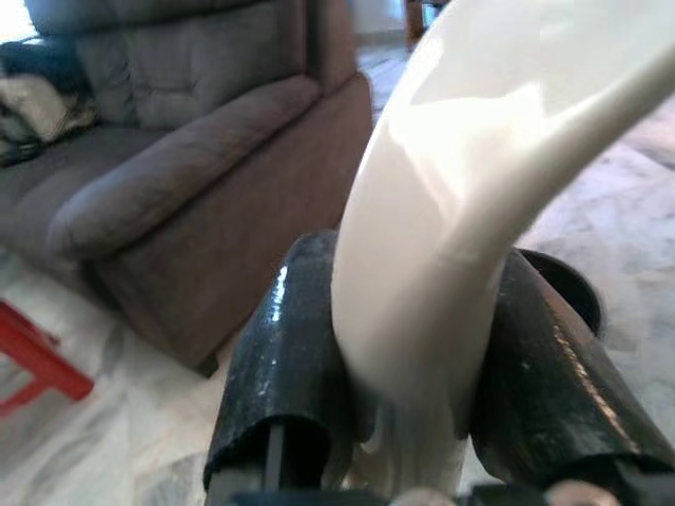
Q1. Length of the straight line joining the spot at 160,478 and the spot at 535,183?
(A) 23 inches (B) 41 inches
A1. B

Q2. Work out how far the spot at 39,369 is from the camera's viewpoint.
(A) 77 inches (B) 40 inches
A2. B

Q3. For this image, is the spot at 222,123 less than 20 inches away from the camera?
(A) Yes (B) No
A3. B

